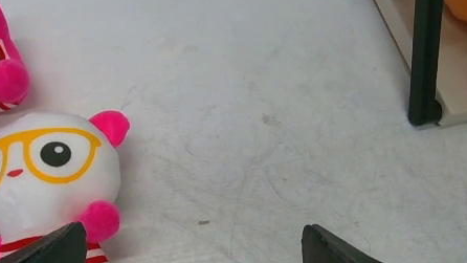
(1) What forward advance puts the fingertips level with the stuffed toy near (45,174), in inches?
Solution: about 4.5 in
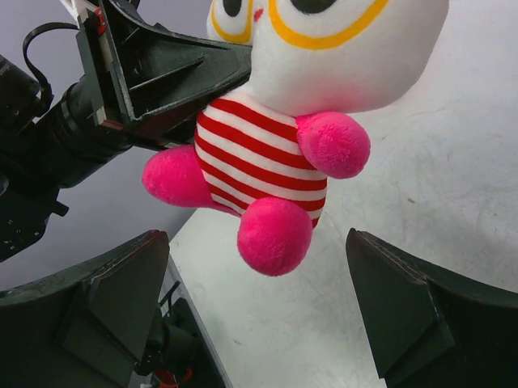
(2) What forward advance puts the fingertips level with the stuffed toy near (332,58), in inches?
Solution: about 1.7 in
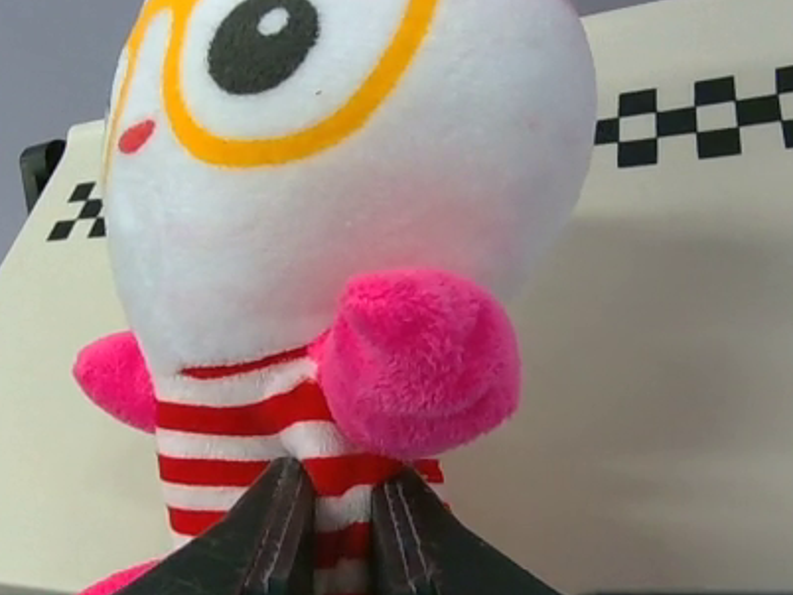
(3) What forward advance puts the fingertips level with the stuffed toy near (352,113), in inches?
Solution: about 0.8 in
